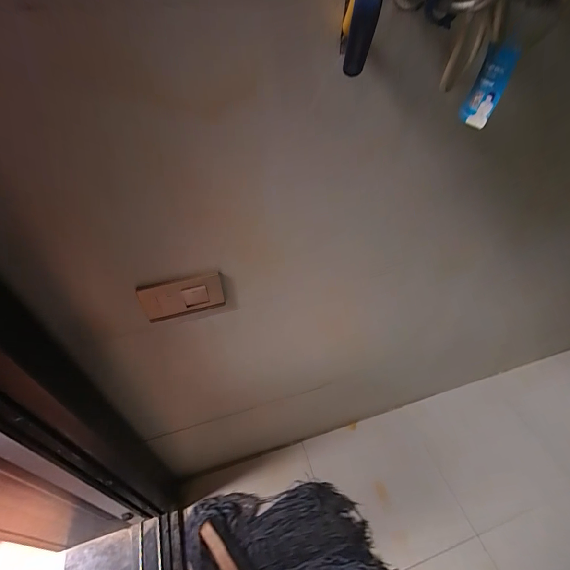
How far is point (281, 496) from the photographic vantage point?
1014 millimetres

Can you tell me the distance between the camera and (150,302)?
481mm

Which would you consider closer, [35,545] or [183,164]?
[183,164]

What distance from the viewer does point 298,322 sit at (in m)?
0.797

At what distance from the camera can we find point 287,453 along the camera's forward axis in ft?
3.655

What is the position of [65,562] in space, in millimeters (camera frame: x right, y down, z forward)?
(-593, 746, 883)

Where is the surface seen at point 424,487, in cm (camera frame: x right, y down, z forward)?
(45.7, 66.5, 107.6)

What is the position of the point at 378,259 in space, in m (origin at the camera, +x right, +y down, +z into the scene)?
(0.202, -0.056, 0.711)

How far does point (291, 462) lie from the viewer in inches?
43.06

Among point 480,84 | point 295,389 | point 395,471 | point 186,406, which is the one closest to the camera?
point 480,84

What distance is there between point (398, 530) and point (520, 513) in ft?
1.258

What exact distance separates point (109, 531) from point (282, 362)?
27.39 inches

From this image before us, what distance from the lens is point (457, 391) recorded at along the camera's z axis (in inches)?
50.04

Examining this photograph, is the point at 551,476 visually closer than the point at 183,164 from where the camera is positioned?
No

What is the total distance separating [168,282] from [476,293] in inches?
28.34

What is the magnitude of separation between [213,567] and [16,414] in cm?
74.9

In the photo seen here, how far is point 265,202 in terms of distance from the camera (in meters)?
0.513

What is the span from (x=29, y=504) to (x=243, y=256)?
25.14 inches

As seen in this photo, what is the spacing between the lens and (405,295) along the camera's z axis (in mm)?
783

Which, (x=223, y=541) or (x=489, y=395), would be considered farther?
(x=489, y=395)

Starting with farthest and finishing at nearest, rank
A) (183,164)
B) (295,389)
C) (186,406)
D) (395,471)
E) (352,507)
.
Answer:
(395,471), (352,507), (295,389), (186,406), (183,164)

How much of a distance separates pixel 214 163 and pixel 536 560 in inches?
52.82

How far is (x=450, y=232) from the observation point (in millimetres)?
677
